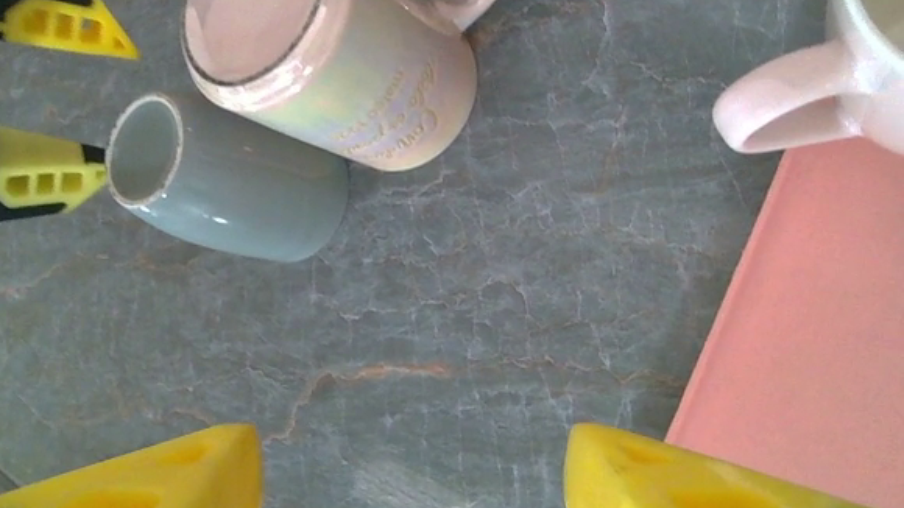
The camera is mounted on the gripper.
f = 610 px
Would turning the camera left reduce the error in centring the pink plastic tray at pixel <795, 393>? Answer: no
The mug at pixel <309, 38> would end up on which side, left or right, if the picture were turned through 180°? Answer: right
